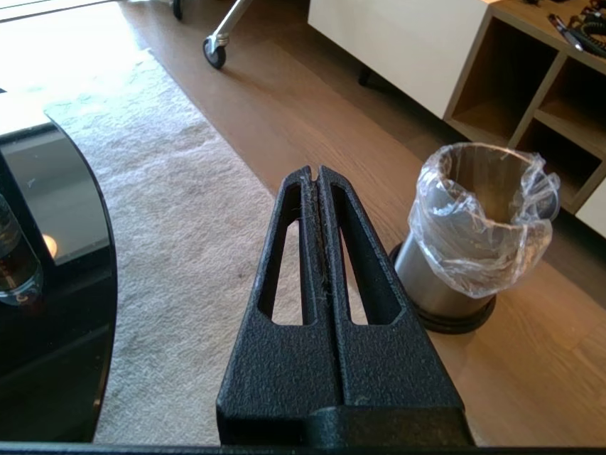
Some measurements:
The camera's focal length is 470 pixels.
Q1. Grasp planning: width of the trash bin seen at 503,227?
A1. 208 millimetres

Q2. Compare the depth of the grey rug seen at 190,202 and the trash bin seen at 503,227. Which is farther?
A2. the grey rug

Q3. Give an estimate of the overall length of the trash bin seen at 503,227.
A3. 363 millimetres

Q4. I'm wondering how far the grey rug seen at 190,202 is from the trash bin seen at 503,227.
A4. 678 millimetres

